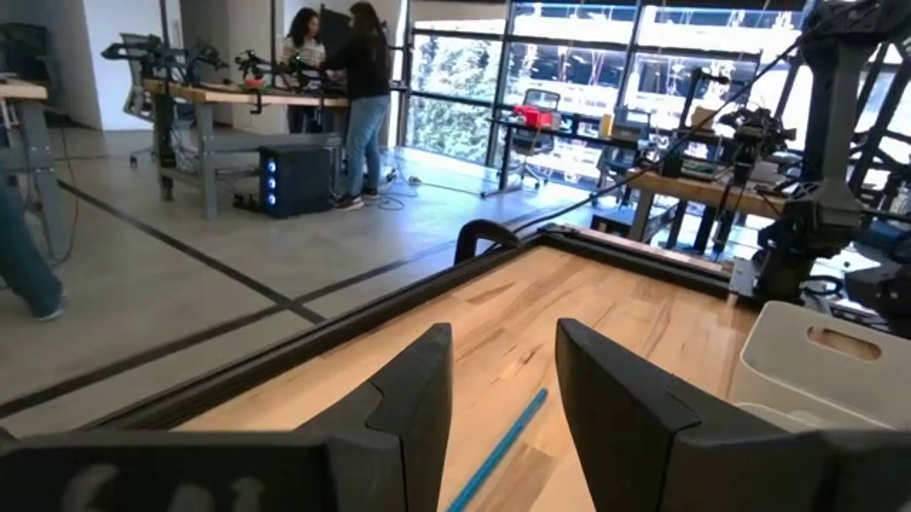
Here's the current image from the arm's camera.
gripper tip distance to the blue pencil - 10 inches
